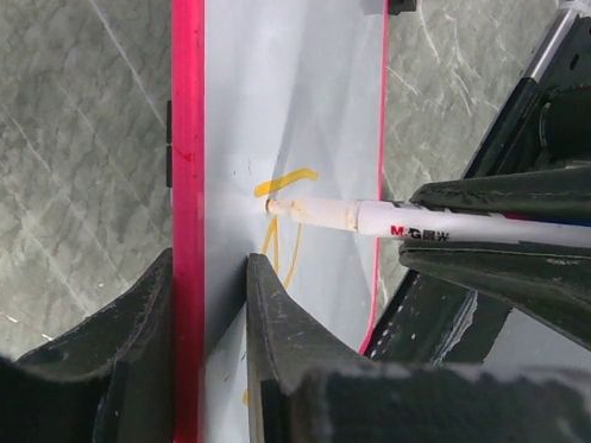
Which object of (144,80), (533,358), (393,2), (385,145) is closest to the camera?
(144,80)

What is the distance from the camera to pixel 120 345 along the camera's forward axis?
0.080 m

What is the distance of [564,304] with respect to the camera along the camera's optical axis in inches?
5.42

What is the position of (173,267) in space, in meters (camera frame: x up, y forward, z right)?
(-0.011, 0.116, -0.028)

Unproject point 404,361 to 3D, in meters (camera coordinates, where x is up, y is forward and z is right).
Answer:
(-0.115, 0.438, 0.088)

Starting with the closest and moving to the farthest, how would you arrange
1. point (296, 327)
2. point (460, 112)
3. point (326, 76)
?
point (296, 327)
point (326, 76)
point (460, 112)

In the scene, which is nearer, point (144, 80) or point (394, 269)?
point (144, 80)

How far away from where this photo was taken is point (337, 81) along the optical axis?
22.4 centimetres

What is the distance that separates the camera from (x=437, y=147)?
1.400ft

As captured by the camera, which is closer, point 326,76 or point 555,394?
point 555,394

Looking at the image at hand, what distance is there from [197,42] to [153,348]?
0.065 meters

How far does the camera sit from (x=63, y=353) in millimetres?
74

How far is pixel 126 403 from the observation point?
0.236ft

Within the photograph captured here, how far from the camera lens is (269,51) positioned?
5.88 inches

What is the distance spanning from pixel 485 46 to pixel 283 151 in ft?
1.113

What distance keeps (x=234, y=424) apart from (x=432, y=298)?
32.8cm

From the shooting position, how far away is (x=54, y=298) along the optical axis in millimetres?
295

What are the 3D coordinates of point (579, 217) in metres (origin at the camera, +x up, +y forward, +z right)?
(0.001, 0.115, 0.060)

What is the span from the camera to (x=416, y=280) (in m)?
0.433

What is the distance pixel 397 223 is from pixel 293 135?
5.5 centimetres

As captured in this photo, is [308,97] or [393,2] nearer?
[308,97]

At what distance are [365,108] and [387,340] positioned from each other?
0.217m

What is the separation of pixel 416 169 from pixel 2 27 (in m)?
0.308
